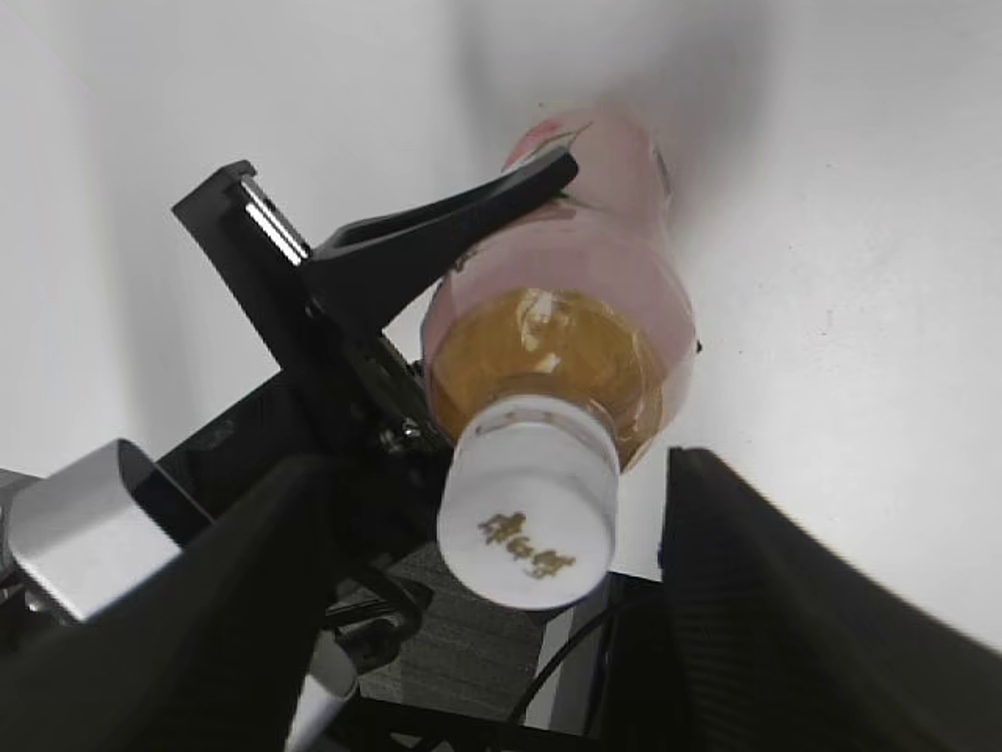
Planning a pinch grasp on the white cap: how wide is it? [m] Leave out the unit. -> 0.031
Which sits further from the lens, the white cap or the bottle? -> bottle
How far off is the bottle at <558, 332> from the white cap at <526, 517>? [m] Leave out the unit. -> 0.051
